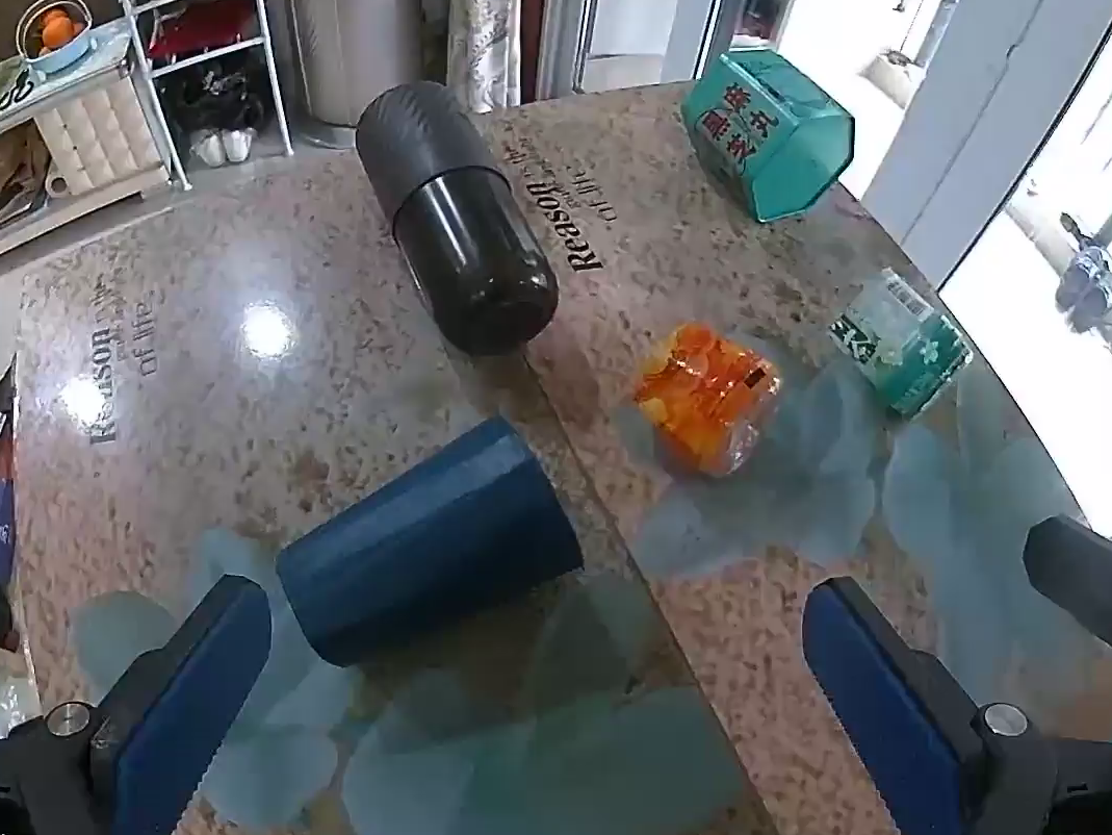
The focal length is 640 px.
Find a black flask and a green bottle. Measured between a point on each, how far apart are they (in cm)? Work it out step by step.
Black flask: at (456, 219), depth ≈ 32.9 cm
Green bottle: at (902, 354), depth ≈ 33.3 cm
Difference in the image plane ≈ 26.5 cm
Depth difference = 33.3 - 32.9 = 0.4 cm
Straight-line distance = √(difference in the image plane² + depth difference²) = √(26.5² + 0.4²) = 26.5 cm
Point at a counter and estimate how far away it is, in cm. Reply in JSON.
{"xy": [310, 375], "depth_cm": 34.8}
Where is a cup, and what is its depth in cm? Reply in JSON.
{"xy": [430, 541], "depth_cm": 24.0}
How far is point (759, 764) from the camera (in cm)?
26.0
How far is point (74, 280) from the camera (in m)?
0.37
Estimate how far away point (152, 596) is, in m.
0.27
